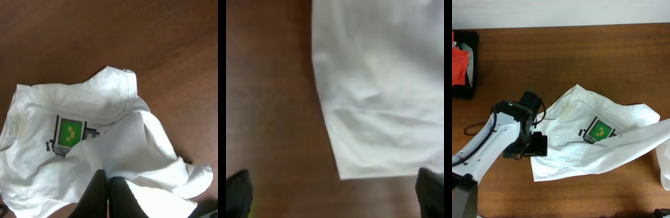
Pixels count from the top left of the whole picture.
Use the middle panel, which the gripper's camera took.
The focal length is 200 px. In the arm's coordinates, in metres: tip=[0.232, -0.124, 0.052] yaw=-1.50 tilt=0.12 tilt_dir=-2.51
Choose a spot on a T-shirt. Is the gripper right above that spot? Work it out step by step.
T-shirt: pixel (414, 91)
Spot straight below the gripper: (329, 110)
Offset right in the picture ≈ 0.061 m
Offset up in the picture ≈ 0.015 m
Picture right, in the arm's axes = (cos(yaw), sin(yaw)) = (cos(-1.50), sin(-1.50)) = (0.071, -0.997)
Picture up, in the arm's axes = (-sin(yaw), cos(yaw)) = (0.997, 0.071)
Move = offset right × picture right + offset up × picture up = 0.061 × (0.071, -0.997) + 0.015 × (0.997, 0.071) = (0.019, -0.060) m
Goal = tip + move = (0.232, -0.124) + (0.019, -0.060) = (0.251, -0.184) m
Length of the move = √(0.019² + (-0.060)²) = 0.063 m
Lined up (within 0.02 m)? 0.063 ≥ 0.02, so no
